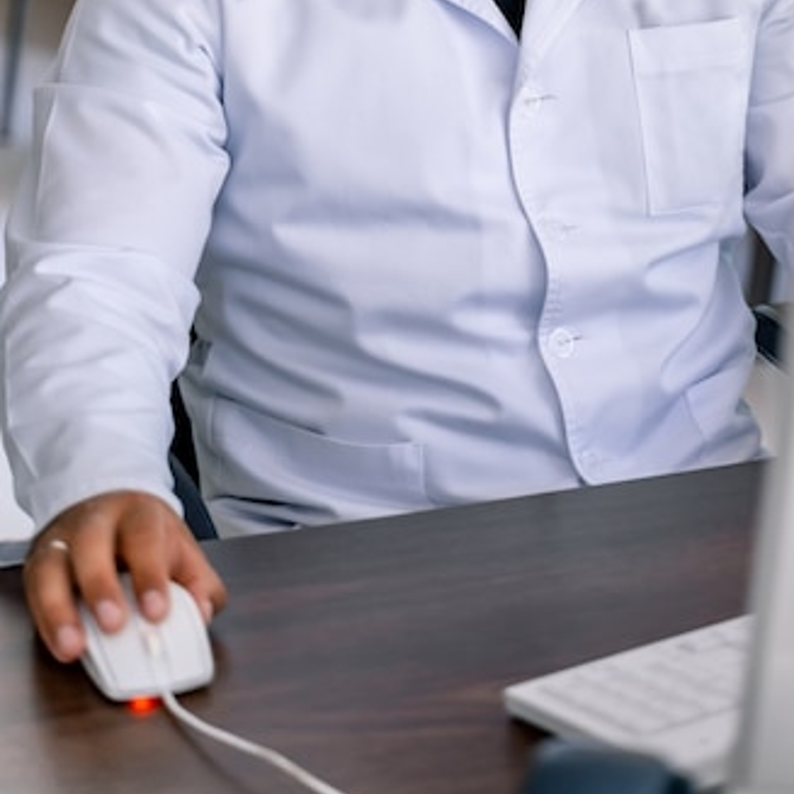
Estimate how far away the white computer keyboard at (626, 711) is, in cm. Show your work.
Opposite edges: (505, 710), (749, 638)
Physical span ~ 12.5 cm
Span in the image = sqrt((749 - 505)**2 + (710 - 638)**2) = 254 px
Focal length ~ 2500 px
Depth = focal length * physical span / span in the image = 2500 * 12.5 / 254 = 123.0 cm
